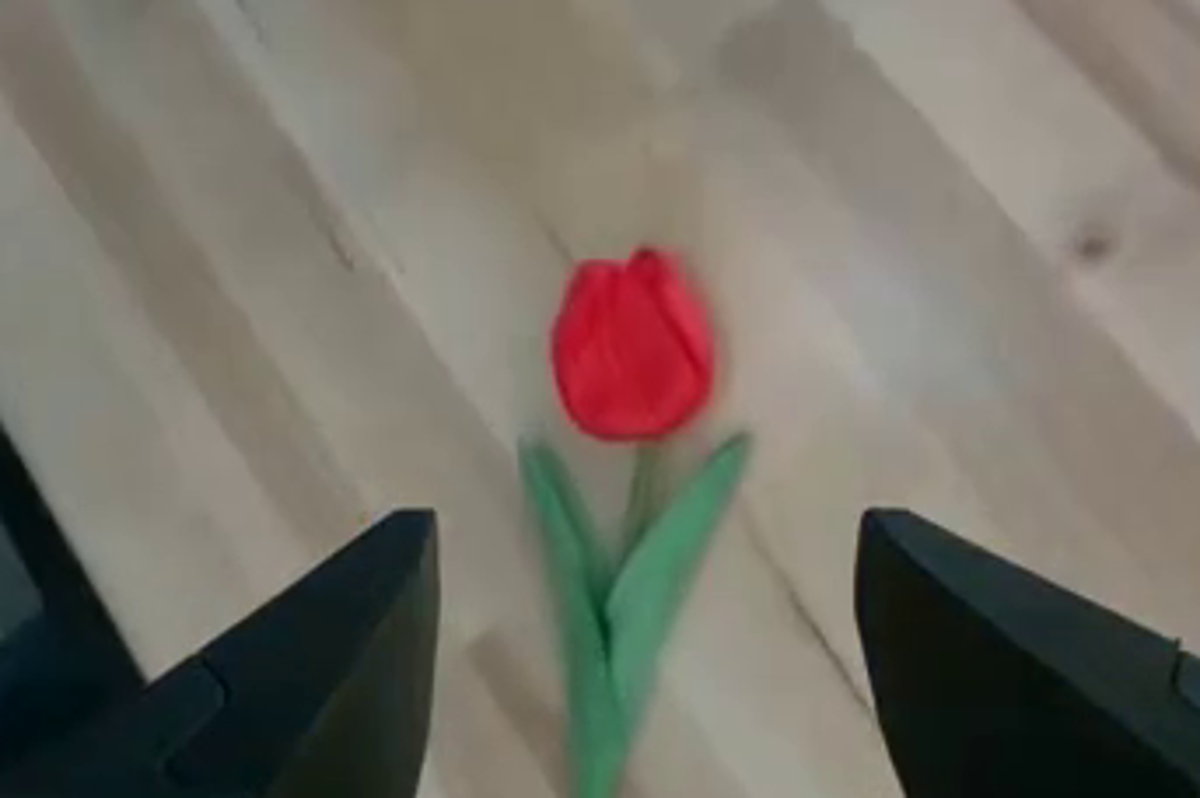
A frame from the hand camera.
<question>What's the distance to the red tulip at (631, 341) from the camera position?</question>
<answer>27.2cm.</answer>
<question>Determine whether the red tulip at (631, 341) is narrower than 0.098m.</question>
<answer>Yes.</answer>
